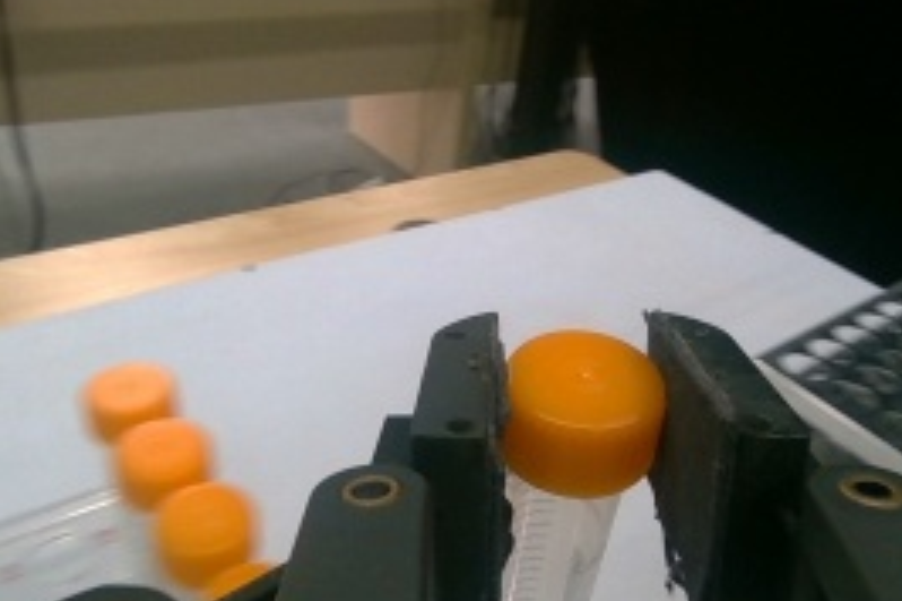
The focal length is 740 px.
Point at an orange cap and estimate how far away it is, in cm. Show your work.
Location: (584, 385)
Edges: (513, 408), (658, 420)
Size in pixels = sqrt((658 - 513)**2 + (420 - 408)**2) = 145 px
Physical size ~ 1.9 cm
Depth = focal length * physical size / size in pixels = 740 * 1.9 / 145 = 9.7 cm
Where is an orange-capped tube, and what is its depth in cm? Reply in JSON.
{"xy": [161, 446], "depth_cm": 16.7}
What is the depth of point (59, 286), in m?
0.436
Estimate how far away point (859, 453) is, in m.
0.296
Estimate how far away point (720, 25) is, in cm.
125.3
